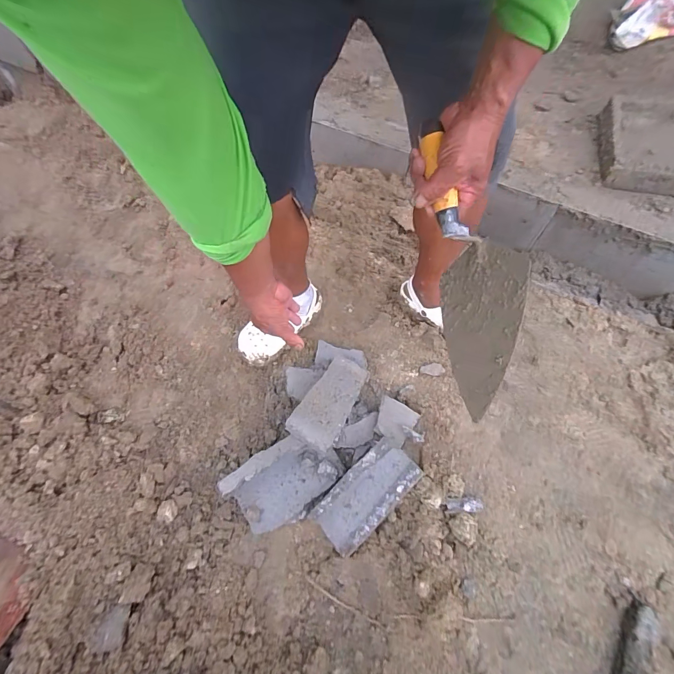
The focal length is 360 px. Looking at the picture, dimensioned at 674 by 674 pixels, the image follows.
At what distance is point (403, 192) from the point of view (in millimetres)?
1106

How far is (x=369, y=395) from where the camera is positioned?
2.594 ft

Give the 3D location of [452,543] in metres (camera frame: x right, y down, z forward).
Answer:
(0.207, 0.370, 0.638)

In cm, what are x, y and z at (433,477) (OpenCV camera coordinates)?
(18.3, 26.8, 67.7)

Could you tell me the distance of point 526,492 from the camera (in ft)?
2.20

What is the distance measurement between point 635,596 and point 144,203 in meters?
1.61

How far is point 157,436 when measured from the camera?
78.3cm

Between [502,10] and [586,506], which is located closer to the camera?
[502,10]

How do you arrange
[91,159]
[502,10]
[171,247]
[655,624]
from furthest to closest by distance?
[91,159] → [171,247] → [655,624] → [502,10]

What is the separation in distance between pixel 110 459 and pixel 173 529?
0.21m

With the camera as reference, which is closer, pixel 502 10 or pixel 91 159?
pixel 502 10

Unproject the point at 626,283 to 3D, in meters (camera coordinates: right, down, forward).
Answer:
(0.882, -0.163, 1.084)

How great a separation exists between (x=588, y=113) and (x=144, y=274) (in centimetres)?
179.7

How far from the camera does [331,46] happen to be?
429mm

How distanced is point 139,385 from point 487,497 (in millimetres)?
812

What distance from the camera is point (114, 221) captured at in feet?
4.01

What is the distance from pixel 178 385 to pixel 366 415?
0.46 meters

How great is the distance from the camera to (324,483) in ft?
2.30

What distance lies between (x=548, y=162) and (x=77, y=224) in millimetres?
1668

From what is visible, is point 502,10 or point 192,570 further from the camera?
point 192,570

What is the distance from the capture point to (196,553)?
681 mm

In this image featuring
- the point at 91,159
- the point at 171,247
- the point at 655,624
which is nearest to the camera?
the point at 655,624

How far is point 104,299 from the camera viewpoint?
1024 millimetres
